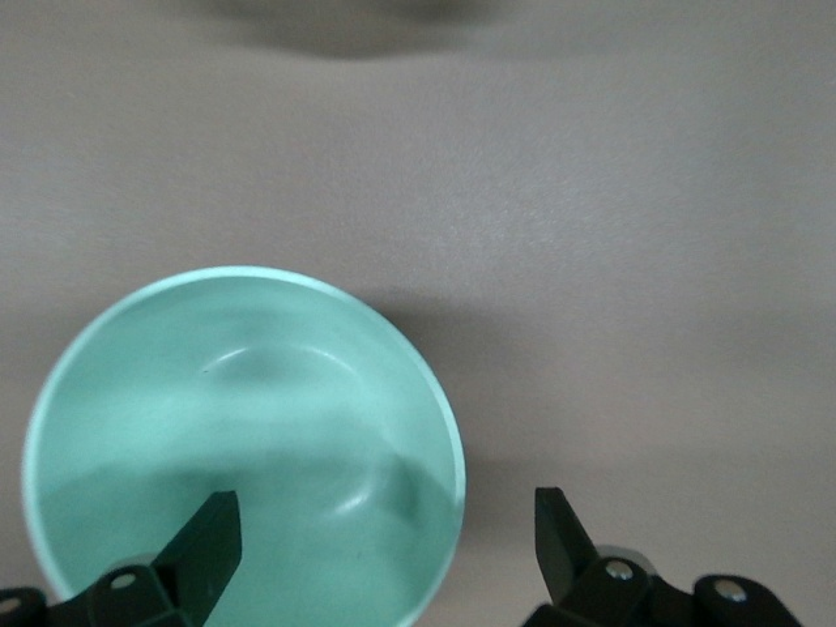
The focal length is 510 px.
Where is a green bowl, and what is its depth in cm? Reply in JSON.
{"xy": [247, 433], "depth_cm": 19.9}
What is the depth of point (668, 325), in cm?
19.5
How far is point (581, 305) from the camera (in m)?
0.20
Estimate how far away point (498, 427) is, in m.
0.20
